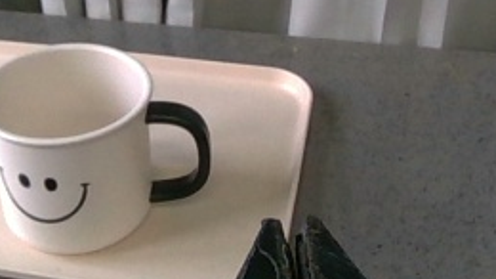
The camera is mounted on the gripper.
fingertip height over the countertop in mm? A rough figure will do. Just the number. 245
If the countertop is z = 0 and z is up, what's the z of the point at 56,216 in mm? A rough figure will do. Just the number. 36
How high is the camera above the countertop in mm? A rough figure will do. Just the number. 318
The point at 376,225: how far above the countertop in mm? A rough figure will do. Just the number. 0
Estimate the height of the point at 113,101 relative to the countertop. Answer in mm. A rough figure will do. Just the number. 59
